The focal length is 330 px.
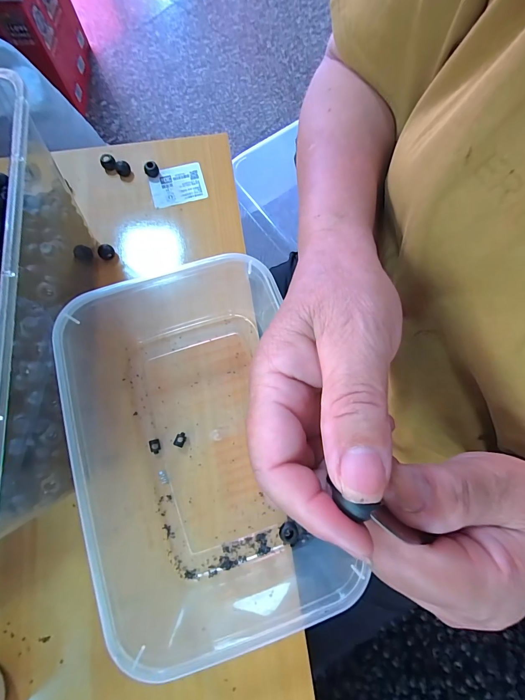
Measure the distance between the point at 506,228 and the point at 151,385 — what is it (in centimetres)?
28.0

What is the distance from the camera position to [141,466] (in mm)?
289

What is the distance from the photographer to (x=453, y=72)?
16.0 cm

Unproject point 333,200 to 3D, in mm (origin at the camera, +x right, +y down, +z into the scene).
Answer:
(38, -81, 178)

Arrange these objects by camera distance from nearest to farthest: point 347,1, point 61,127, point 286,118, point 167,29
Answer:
point 347,1
point 61,127
point 286,118
point 167,29

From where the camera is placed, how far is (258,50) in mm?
1090

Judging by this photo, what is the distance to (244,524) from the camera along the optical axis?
0.905ft

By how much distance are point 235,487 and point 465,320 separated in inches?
8.58

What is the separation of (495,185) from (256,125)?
107.3 centimetres

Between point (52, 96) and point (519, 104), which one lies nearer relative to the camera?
point (519, 104)

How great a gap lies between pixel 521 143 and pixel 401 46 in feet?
0.353

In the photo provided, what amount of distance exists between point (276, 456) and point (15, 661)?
31.4cm

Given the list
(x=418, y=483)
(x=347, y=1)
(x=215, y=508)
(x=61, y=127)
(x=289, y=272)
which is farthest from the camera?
(x=61, y=127)

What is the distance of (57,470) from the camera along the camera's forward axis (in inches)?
9.02

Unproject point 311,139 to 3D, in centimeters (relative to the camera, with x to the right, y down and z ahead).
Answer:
(3.3, -14.2, 22.2)

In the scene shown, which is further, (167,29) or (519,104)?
(167,29)

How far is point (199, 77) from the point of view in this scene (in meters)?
1.066

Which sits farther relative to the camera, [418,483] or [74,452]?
[74,452]

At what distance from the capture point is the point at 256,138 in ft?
3.305

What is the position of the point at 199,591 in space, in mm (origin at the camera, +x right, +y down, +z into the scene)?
(-50, 189, 257)

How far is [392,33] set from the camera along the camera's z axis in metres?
0.186

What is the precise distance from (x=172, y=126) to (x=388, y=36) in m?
1.037

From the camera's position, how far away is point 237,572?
0.866ft
